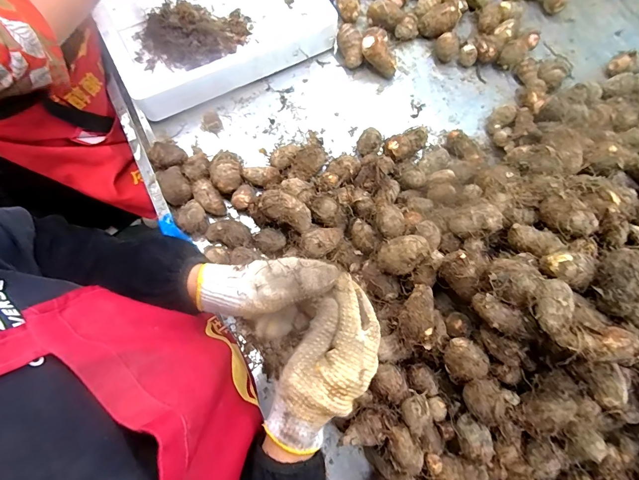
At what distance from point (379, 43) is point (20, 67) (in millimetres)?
518

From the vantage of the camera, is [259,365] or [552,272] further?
[259,365]

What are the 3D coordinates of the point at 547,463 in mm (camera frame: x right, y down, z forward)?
(266, 261, 382)

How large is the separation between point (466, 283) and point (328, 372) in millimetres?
218

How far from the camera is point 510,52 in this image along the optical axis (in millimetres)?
606

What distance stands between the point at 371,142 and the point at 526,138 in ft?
0.825

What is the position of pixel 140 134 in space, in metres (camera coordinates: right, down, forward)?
(-0.315, -0.186, 0.579)

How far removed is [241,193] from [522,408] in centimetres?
47.8

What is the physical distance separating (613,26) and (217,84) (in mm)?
795

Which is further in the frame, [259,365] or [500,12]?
[500,12]

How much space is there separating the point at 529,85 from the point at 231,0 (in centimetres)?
58.1

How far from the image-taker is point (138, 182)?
0.646m

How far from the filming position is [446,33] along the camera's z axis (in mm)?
602

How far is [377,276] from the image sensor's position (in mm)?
459

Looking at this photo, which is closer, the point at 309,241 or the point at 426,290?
the point at 426,290

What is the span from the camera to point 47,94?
1.675 ft

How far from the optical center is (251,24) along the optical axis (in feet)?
2.023

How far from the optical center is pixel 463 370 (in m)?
0.393

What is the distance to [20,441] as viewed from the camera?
17.1 centimetres

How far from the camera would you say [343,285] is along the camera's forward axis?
1.008 feet

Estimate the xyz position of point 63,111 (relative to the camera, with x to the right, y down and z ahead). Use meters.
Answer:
(-0.420, -0.210, 0.539)

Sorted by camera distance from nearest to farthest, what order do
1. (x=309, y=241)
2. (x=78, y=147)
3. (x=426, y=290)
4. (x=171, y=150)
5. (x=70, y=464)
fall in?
(x=70, y=464)
(x=426, y=290)
(x=309, y=241)
(x=171, y=150)
(x=78, y=147)

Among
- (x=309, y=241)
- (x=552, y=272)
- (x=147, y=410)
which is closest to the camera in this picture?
(x=147, y=410)
